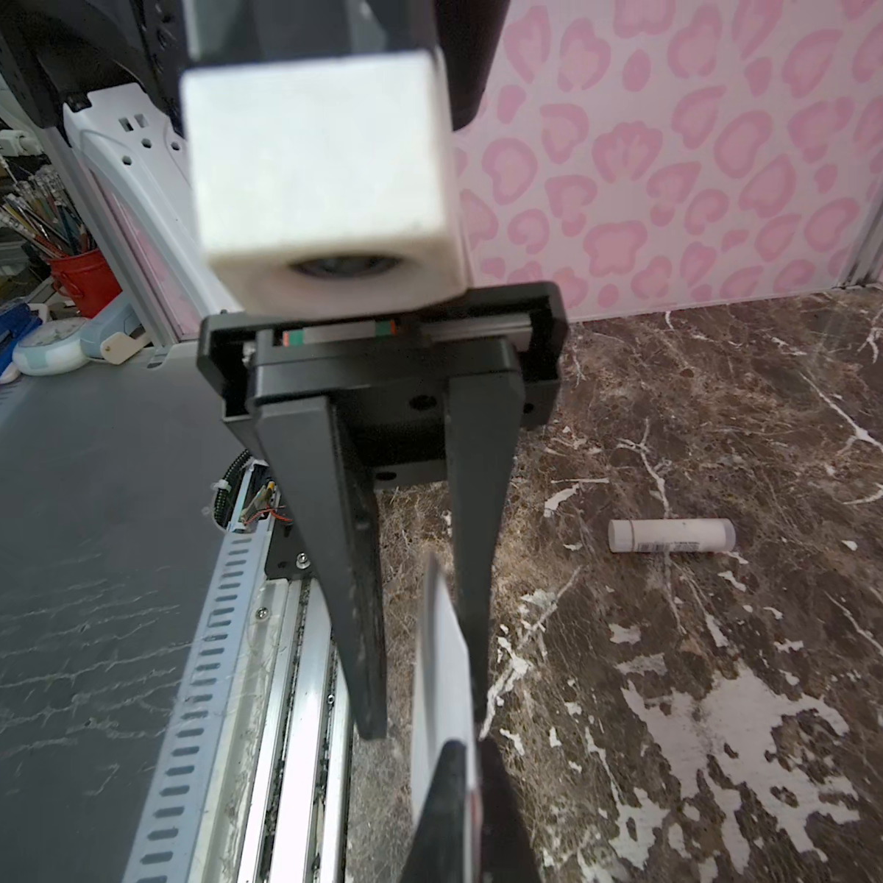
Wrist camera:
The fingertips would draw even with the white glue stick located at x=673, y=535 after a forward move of 268 millimeters.
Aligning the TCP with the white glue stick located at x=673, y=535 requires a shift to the right.
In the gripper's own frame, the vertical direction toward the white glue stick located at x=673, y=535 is down.
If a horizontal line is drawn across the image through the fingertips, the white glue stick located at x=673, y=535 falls above it.
